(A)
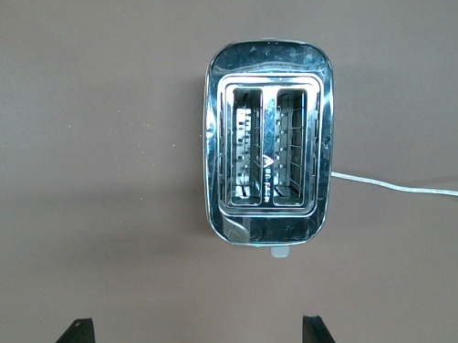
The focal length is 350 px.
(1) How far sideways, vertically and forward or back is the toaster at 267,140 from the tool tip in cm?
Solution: 6.8 cm to the right, 9.4 cm up, 27.0 cm forward
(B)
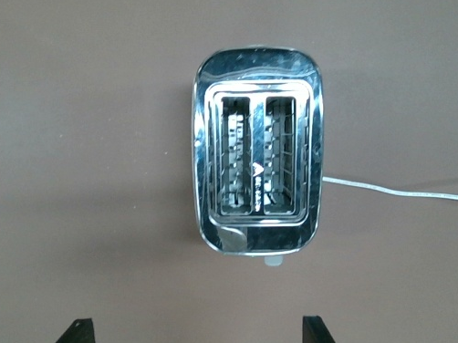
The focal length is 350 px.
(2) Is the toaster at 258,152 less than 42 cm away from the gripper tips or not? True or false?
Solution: True
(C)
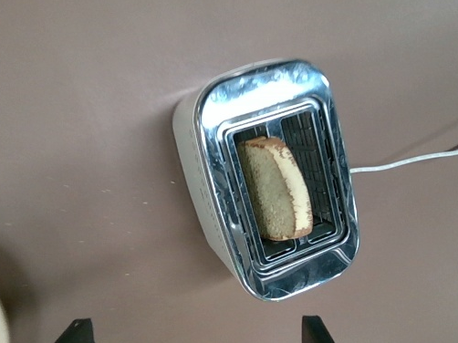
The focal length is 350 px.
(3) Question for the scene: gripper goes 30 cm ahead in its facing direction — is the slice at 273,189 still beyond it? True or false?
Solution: False
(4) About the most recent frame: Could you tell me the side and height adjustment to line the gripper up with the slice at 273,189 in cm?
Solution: 6.1 cm to the right, 4.5 cm up
